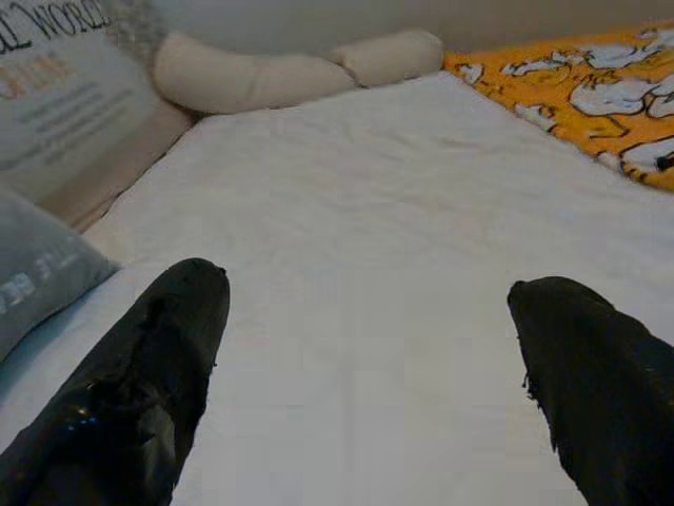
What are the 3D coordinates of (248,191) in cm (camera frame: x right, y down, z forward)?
(-14.4, -9.3, 68.7)

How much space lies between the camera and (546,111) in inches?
28.25

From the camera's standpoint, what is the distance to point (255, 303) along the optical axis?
0.436m

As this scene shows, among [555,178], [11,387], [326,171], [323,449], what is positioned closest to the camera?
[323,449]

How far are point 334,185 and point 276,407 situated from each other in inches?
15.51

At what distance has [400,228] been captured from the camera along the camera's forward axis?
0.513 meters

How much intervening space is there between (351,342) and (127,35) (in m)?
0.980

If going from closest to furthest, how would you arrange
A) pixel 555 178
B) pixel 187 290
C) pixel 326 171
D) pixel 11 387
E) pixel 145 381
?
pixel 145 381 → pixel 187 290 → pixel 11 387 → pixel 555 178 → pixel 326 171

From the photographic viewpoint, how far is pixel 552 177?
1.798ft

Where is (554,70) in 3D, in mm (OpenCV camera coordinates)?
(458, -379, 896)

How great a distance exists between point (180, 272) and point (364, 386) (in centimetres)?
26.2

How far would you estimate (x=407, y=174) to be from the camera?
2.078ft

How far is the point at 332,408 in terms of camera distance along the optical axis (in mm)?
316

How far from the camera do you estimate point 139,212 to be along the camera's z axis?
0.685 metres

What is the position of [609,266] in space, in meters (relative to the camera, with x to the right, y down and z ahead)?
(0.252, 0.016, 0.394)

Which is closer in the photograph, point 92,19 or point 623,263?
point 623,263

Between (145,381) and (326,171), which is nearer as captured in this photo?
(145,381)

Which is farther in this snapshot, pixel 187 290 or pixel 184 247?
pixel 184 247

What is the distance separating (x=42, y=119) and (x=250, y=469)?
0.644 metres

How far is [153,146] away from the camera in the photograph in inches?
35.42

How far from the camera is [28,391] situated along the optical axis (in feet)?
1.244

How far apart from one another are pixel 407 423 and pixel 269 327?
16.1cm
